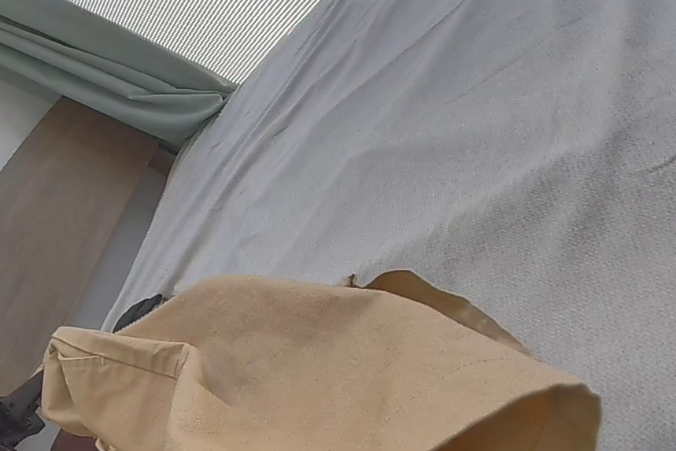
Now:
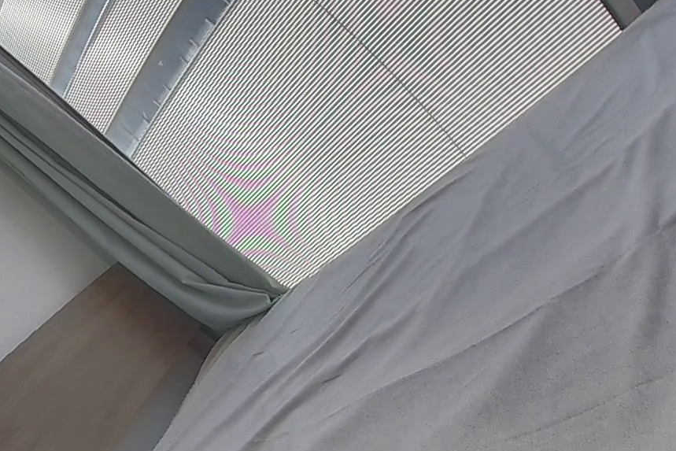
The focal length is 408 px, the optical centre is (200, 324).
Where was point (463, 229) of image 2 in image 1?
out of view
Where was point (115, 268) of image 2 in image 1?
[60, 103]
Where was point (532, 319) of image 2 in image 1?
[459, 11]
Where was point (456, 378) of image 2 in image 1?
[392, 80]
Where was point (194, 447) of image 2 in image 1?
[167, 243]
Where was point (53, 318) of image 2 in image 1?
[8, 165]
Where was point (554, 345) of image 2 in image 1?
[480, 23]
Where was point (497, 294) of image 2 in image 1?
[427, 6]
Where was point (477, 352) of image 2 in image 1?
[410, 53]
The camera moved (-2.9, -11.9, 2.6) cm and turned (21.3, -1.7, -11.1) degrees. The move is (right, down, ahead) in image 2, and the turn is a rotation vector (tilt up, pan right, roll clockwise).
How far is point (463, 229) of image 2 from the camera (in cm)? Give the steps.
Same point in image 1: out of view, so can't triangulate
Estimated depth ≈ 60.1 cm
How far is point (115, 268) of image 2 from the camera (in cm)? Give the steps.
Same point in image 1: (60, 103)
Lens distortion: too large to triangulate
Estimated depth ≈ 146.0 cm
